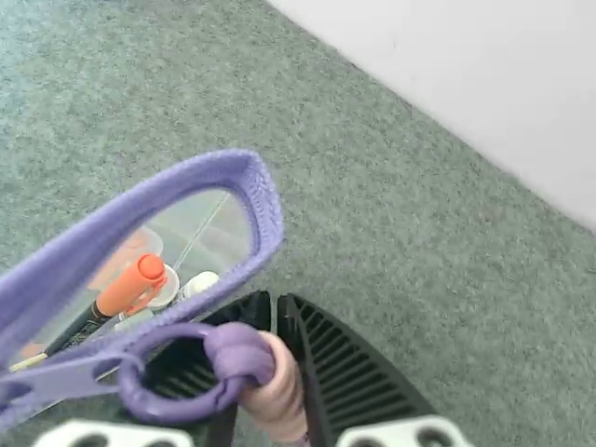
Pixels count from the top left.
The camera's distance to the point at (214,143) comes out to 34.2 centimetres.
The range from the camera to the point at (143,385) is 8.2 centimetres.
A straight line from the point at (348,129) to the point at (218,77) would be 12.3 centimetres long.
